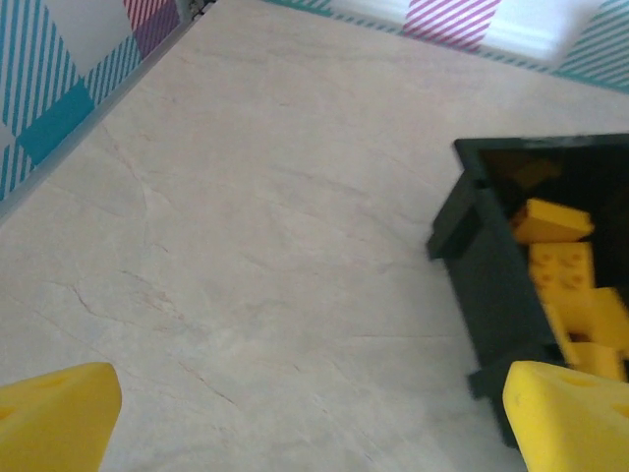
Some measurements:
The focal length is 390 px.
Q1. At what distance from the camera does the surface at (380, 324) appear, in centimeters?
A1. 24.1

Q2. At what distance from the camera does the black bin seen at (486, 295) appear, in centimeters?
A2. 20.9

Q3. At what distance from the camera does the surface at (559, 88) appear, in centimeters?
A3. 38.4

